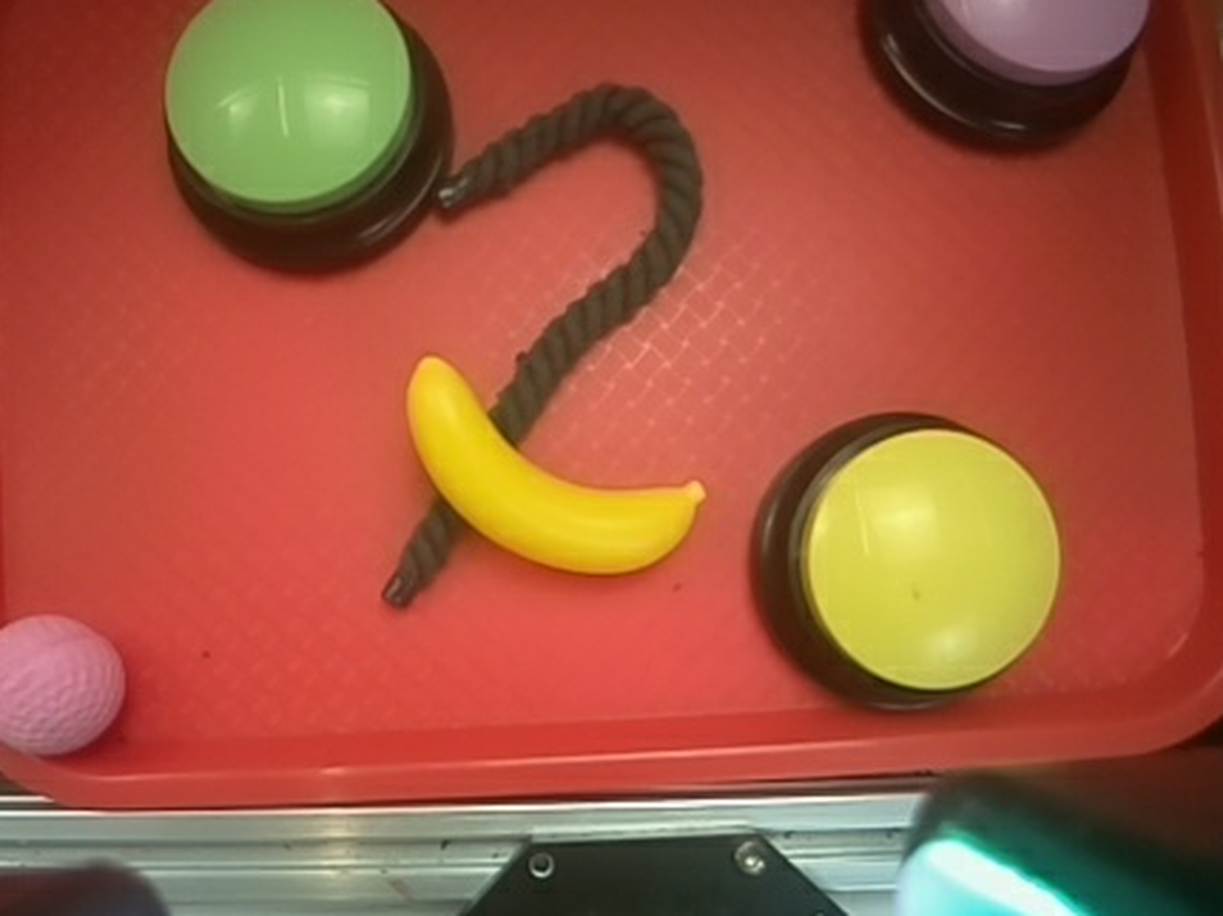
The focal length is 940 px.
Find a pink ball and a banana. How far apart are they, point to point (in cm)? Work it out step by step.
Pink ball: at (46, 687), depth: about 24.8 cm
Banana: at (547, 493), depth: about 25.9 cm
Difference across the image: about 14.4 cm
Depth difference = 25.9 - 24.8 = 1.1 cm
Total distance = sqrt(difference across the image^2 + depth difference^2) = sqrt(14.4^2 + 1.1^2) = 14.4 cm
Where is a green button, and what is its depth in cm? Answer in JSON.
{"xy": [294, 95], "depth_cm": 25.2}
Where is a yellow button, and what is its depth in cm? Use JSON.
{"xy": [920, 556], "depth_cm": 24.9}
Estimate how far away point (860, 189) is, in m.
0.285
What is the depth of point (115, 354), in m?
0.282
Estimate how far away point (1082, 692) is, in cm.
28.0
